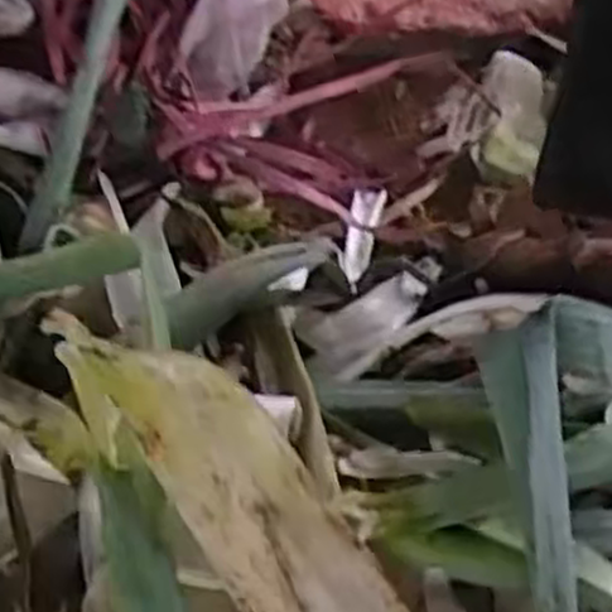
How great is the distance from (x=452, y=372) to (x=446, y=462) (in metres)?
0.10

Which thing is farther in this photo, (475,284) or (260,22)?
(260,22)

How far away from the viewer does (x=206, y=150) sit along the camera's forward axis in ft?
2.25

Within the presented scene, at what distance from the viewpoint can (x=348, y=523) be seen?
0.44m

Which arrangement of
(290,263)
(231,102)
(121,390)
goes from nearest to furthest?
1. (121,390)
2. (290,263)
3. (231,102)

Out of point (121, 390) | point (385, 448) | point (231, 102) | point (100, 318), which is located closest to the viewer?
point (121, 390)

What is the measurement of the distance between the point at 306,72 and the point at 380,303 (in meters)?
0.27

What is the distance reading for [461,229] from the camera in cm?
67.8

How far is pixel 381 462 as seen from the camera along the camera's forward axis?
498 millimetres

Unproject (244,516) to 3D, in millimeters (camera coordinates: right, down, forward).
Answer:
(-25, 87, 426)

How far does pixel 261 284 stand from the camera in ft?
1.87

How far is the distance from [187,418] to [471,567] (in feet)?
0.47

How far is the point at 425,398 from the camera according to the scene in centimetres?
52.2

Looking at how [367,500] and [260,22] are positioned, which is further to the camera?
[260,22]

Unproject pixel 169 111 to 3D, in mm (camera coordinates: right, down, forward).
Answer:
(-90, -129, 669)

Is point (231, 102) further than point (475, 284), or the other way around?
point (231, 102)

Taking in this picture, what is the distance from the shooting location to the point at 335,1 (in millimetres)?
857

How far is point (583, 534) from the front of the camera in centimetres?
46.4

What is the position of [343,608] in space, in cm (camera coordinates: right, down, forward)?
(1.6, 12.6, 43.0)

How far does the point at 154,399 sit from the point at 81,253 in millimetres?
159

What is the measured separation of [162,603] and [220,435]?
0.07 metres

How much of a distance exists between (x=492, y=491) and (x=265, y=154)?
321 mm

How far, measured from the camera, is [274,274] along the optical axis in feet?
1.88
